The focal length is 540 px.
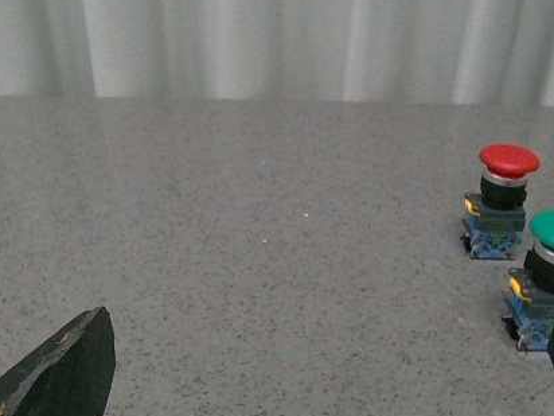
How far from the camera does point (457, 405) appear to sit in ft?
0.887

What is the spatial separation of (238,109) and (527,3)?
1.212ft

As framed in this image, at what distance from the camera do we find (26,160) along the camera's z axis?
51.9 centimetres

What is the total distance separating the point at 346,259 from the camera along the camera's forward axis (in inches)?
14.97

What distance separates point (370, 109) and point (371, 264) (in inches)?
12.83

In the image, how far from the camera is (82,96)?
0.690 metres

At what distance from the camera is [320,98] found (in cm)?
68.7

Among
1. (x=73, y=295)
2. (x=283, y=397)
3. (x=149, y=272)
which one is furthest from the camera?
(x=149, y=272)

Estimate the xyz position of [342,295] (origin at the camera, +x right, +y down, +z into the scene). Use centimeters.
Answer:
(4.2, 5.6, 34.6)

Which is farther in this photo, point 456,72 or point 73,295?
point 456,72

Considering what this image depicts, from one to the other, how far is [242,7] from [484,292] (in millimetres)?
441

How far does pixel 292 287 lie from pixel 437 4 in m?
0.445

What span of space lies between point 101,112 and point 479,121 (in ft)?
1.466

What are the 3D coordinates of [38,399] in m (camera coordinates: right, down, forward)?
(-0.033, 0.026, 0.073)

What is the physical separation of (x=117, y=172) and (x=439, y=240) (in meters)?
0.291

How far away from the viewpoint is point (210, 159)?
523mm

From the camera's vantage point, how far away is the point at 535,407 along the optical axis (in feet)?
0.888

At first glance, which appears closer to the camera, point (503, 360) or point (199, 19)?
point (503, 360)

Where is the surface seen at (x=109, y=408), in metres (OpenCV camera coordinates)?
(-0.083, 0.100, 0.266)

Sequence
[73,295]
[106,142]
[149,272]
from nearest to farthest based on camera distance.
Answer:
[73,295] → [149,272] → [106,142]

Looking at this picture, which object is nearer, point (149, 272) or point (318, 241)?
point (149, 272)

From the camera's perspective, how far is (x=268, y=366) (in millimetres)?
292

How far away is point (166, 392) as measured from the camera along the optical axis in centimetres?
27.5
